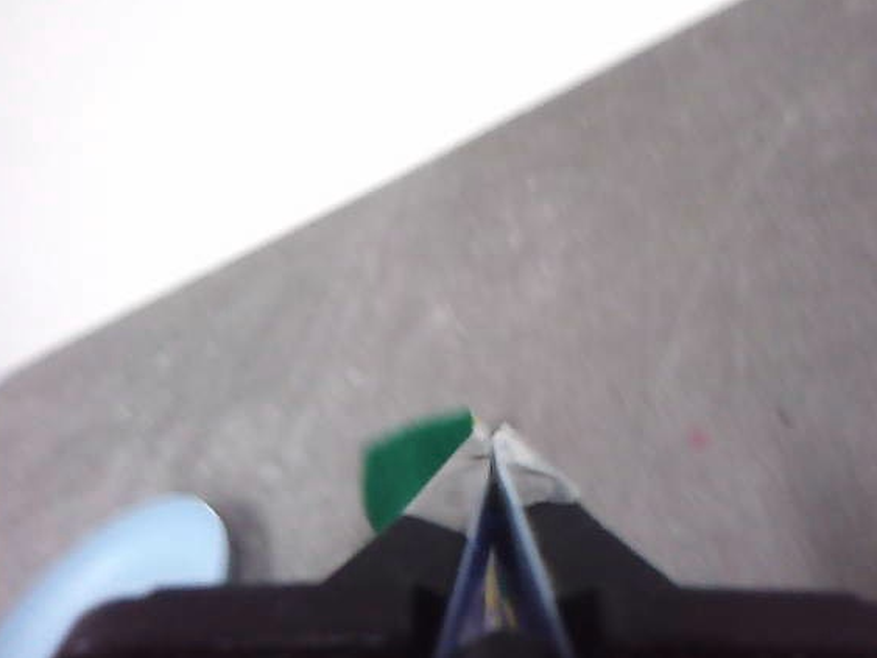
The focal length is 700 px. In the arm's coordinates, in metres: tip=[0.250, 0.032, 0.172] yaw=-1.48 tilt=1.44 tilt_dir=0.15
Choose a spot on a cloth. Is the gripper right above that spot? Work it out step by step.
Cloth: pixel (412, 465)
Going straight down, the gripper lands: below the image
Error right in the image ≈ -0.100 m
Error up in the image ≈ 0.161 m
Image right, in the arm's axes = (cos(yaw), sin(yaw)) = (cos(-1.48), sin(-1.48)) = (0.091, -0.996)
Image up, in the arm's axes = (-sin(yaw), cos(yaw)) = (0.996, 0.091)
Move = error right × image right + error up × image up = -0.100 × (0.091, -0.996) + 0.161 × (0.996, 0.091) = (0.151, 0.114) m
Target = tip + move = (0.250, 0.032) + (0.151, 0.114) = (0.401, 0.146) m
Length of the move = √(0.151² + 0.114²) = 0.189 m
Lined up (within 0.02 m)? 0.189 ≥ 0.02, so no
